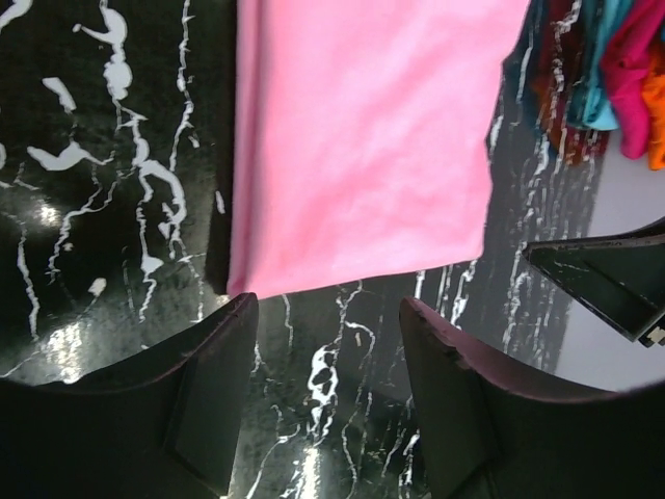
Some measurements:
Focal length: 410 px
Quick check: fingertips to the pink cloth at (368, 96), along the approach axis, how far?
a: 0.059 m
b: 0.114 m
c: 0.219 m
d: 0.031 m
b
In the left-right direction, how far is the pink cloth at (368, 96) from the fingers?
0.019 m to the right
